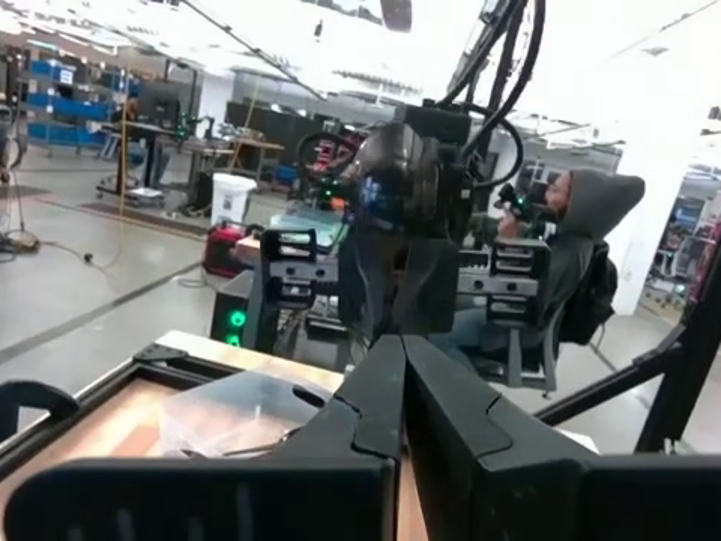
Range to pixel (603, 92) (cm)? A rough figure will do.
Approx. 480 cm

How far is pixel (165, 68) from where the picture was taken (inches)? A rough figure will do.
Approx. 201 in

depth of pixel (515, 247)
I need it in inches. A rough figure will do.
Approx. 12 in

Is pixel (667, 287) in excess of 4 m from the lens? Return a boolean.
True

